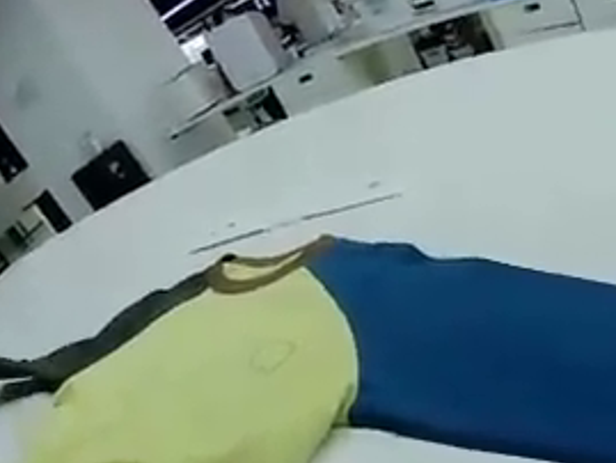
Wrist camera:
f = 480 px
**Question:** In three-dimensional space, how far apart are the spot at (566, 420) and the spot at (62, 168)? No need to be exact. Answer in a sentence.
**Answer:** The distance from the spot at (566, 420) to the spot at (62, 168) is 133 in.

**Question:** Range to the spot at (486, 69)? No need to be exact. Answer in a sentence.
**Answer:** The camera sees the spot at (486, 69) at a depth of 31 in.

**Question:** At what distance from the camera does the spot at (191, 296) appear? No need to be exact. Answer in a sentence.
**Answer:** The spot at (191, 296) sits 19 in from the camera.

**Question:** How far apart are the spot at (486, 69) and the spot at (191, 296) in real space, point to point? No need to be exact. Answer in a sentence.
**Answer:** The distance separating the spot at (486, 69) and the spot at (191, 296) is roughly 25 in.

**Question:** camera to the spot at (566, 420) distance pls
No need to be exact. Answer in a sentence.
**Answer:** Seen from the camera, the spot at (566, 420) lies at a depth of 7 in.

**Question:** Hey, which is nearer the camera, the spot at (612, 441) or the spot at (1, 81)? Answer in a sentence.
**Answer:** Of the spot at (612, 441) and the spot at (1, 81), nearest the camera position is the spot at (612, 441).

**Question:** Depth reading at the spot at (62, 168)? No need to be exact. Answer in a sentence.
**Answer:** The estimated depth of the spot at (62, 168) from the camera is 118 in.

**Question:** Give me the direct distance from the spot at (612, 441) to the spot at (479, 138). No need to be exact. Answer in a sentence.
**Answer:** The Euclidean distance from the spot at (612, 441) to the spot at (479, 138) measures 16 in.

